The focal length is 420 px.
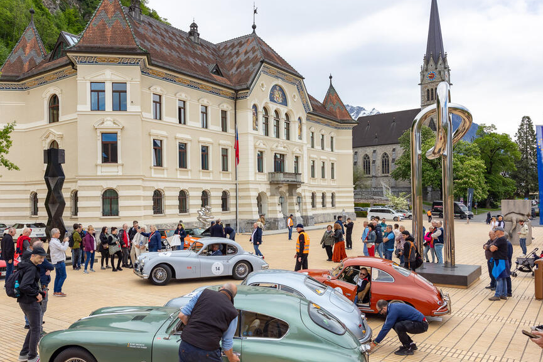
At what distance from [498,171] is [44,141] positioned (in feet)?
223

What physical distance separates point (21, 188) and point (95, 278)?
68.9 ft

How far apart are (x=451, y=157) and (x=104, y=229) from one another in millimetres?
13885

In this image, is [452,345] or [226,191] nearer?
[452,345]

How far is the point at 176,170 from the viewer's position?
104 ft

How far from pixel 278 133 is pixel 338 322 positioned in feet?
114

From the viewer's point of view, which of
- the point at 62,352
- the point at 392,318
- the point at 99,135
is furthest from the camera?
the point at 99,135

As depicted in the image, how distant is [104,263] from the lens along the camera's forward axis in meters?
19.6

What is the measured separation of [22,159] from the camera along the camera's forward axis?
31.5 metres

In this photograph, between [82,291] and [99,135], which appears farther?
[99,135]

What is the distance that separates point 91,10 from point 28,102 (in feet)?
144

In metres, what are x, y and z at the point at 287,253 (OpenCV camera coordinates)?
(0.84, 3.86, 22.06)

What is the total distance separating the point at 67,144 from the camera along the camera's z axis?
29.0 meters

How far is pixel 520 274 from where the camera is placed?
54.8ft

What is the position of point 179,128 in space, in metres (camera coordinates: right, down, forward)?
(-7.10, -4.06, 32.05)

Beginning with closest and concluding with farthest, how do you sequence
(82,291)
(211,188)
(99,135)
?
1. (82,291)
2. (99,135)
3. (211,188)

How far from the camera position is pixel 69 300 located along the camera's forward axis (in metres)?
11.4

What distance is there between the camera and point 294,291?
780 centimetres

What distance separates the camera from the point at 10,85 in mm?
31894

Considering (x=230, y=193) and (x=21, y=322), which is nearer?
(x=21, y=322)

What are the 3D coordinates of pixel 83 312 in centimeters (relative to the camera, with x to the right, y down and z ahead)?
(-474, 331, 1015)

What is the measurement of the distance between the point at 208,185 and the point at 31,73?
15.9m

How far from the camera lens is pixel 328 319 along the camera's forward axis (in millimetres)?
5872
